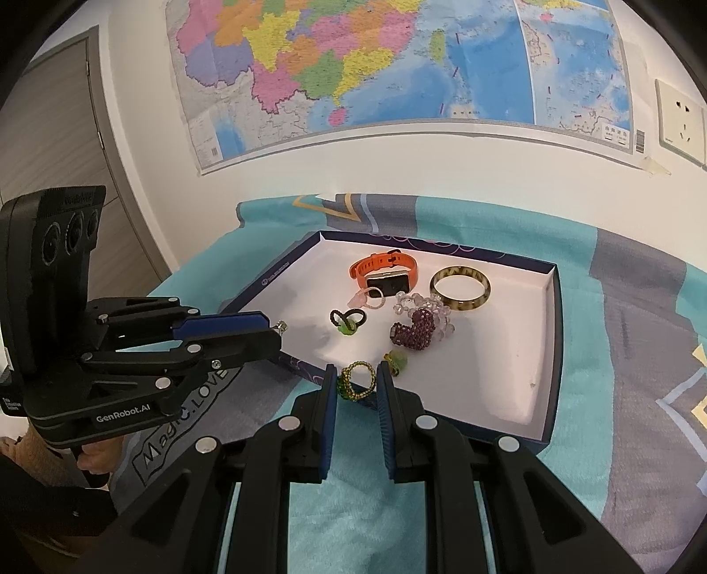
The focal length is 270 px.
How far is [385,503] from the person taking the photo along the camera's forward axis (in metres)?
0.131

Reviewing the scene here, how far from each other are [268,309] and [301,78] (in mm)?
364

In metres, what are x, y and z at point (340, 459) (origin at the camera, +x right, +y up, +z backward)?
(-0.010, -0.102, -0.159)

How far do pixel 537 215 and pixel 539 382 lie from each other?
0.220 meters

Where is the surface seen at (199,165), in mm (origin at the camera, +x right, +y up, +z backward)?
(-435, 392, -596)

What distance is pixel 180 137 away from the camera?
1.840 ft

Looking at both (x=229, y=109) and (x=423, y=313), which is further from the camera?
(x=229, y=109)

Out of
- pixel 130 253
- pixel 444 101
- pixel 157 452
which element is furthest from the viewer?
pixel 130 253

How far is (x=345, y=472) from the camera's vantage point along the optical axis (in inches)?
5.95

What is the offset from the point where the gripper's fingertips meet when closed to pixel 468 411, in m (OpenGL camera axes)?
(0.077, -0.036, -0.036)

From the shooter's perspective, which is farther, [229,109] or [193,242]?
[193,242]

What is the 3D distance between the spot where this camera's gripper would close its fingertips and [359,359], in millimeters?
91

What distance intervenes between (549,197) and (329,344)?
313mm

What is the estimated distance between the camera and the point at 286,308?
0.290 m

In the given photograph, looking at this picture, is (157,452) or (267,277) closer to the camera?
(157,452)

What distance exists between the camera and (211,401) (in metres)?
0.211

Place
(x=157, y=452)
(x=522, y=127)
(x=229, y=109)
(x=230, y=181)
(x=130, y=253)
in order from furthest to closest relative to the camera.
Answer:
1. (x=130, y=253)
2. (x=230, y=181)
3. (x=229, y=109)
4. (x=522, y=127)
5. (x=157, y=452)

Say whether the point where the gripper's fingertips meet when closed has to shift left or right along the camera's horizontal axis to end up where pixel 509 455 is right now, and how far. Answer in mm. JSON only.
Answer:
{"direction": "right", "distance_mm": 42}

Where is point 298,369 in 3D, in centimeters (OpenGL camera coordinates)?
(-4.4, -5.0, -20.6)

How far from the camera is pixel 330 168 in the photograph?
1.341 feet

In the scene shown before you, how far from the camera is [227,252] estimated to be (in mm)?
460

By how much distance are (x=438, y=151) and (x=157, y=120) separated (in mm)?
903

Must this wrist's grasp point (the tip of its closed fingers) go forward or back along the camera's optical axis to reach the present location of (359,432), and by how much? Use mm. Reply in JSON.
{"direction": "forward", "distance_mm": 43}

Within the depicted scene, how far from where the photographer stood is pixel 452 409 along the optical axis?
0.169 metres

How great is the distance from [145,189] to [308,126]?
1.146m

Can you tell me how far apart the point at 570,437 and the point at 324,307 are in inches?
9.86

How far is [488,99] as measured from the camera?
0.219m
